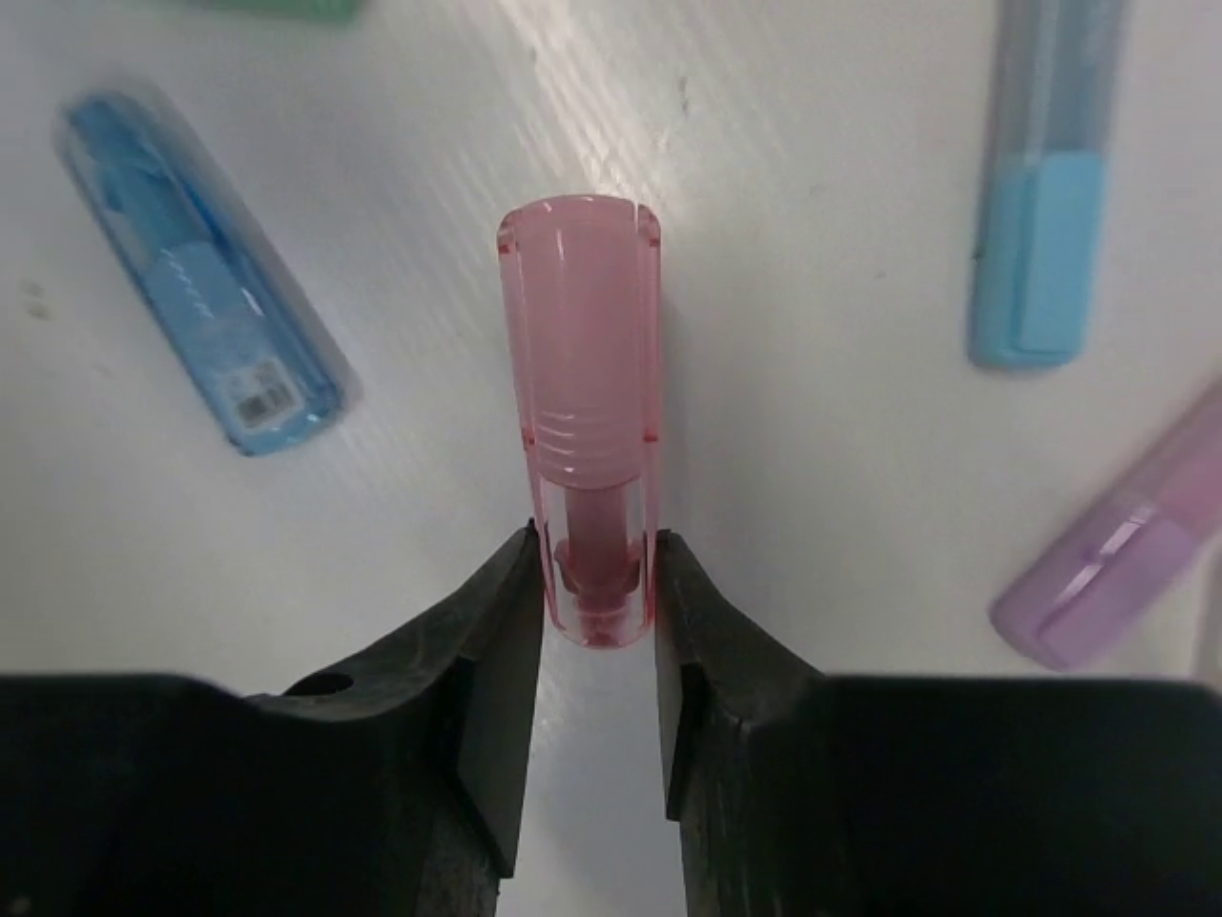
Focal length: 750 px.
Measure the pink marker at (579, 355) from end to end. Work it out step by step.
True size ~ 8.0 cm
Edge pixels: (579, 195), (579, 642)
Size in the image = 642 - 195 = 447 px
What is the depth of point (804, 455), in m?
0.184
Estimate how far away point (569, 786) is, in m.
0.205
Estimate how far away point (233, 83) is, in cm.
16.5
